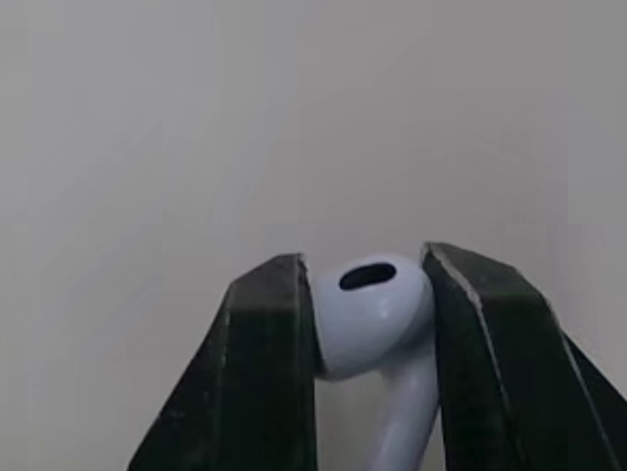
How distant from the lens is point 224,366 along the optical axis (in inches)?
2.86

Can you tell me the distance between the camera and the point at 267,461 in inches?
2.57

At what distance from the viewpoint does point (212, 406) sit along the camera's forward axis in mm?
70

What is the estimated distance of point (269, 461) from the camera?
6.5 cm

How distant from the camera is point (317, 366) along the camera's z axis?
91 millimetres

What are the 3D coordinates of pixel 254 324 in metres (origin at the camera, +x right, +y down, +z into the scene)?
(-0.005, 0.008, 0.076)

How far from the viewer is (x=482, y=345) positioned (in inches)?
2.95

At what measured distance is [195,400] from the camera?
0.072 meters

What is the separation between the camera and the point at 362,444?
10.7 centimetres

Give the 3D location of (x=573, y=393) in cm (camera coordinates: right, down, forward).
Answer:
(2.2, 1.3, 7.0)

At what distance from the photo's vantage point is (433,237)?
4.89 inches
